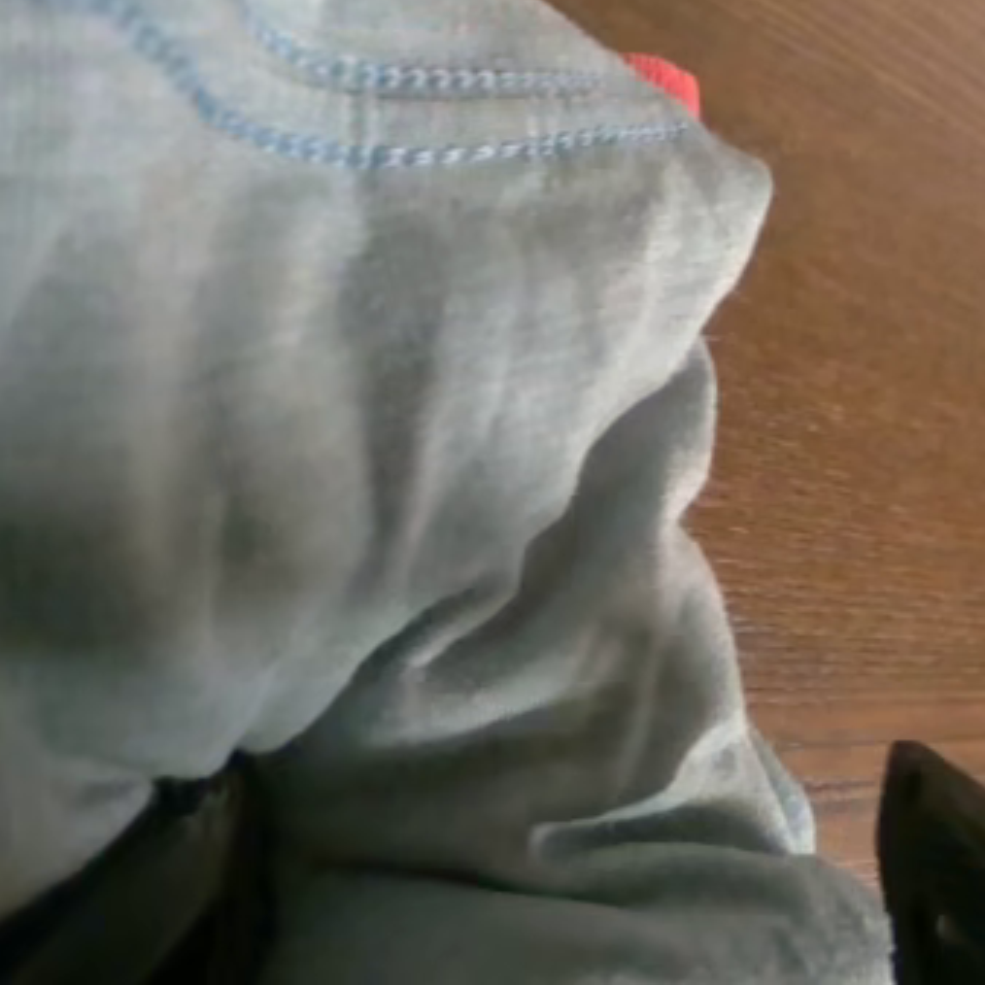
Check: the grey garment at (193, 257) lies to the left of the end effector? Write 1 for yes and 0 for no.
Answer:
1
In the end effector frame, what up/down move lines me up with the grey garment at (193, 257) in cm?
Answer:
Approximately 5.4 cm up.
